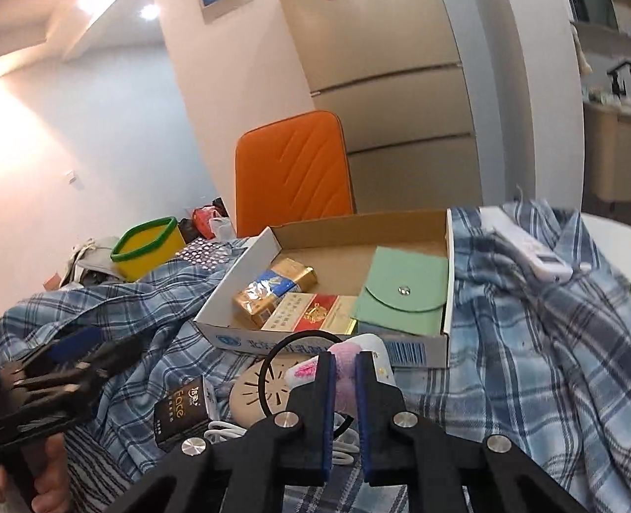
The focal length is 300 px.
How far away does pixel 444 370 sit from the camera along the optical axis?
7.98 inches

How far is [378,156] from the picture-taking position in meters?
1.017

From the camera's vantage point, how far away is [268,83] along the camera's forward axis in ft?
4.744

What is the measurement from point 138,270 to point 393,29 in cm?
97.8

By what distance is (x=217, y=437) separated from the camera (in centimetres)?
18.0

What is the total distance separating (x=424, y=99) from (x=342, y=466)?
1.019 meters

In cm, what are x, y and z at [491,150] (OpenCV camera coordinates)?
(89.3, -57.6, 131.9)

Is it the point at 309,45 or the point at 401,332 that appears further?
the point at 309,45

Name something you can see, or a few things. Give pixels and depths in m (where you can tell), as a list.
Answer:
- green pouch [403,292]: 0.242 m
- white remote [532,250]: 0.238 m
- cardboard box [324,343]

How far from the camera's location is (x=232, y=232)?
255.2 cm

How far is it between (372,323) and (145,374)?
248 mm

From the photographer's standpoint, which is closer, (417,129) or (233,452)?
(233,452)

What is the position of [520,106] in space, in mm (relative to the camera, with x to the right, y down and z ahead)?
(789, -626, 897)

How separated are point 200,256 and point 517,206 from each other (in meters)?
0.496

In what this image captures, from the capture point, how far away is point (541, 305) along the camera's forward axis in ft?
0.628

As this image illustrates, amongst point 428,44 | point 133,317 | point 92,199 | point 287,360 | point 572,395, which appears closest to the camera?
point 572,395

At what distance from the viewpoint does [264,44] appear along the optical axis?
132.0 cm

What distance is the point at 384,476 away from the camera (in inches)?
2.17
